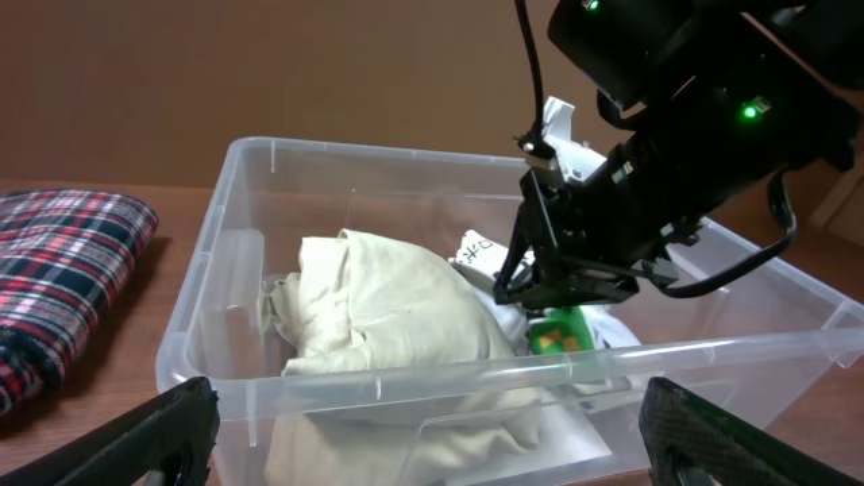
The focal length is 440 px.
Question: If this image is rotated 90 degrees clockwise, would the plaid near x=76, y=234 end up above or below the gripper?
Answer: above

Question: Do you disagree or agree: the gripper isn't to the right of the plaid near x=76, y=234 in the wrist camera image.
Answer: disagree

